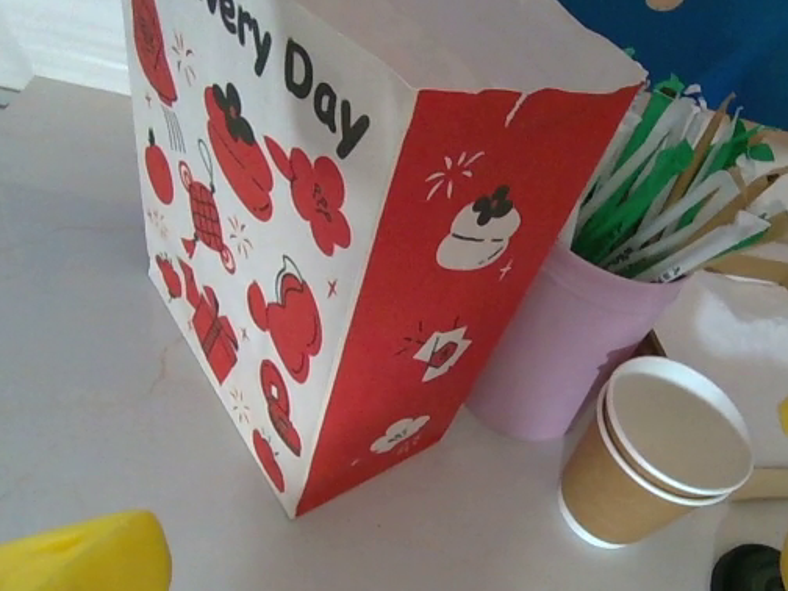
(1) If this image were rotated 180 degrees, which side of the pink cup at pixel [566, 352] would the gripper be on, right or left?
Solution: right
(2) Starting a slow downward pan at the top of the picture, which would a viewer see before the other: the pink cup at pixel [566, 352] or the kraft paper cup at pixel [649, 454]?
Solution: the pink cup
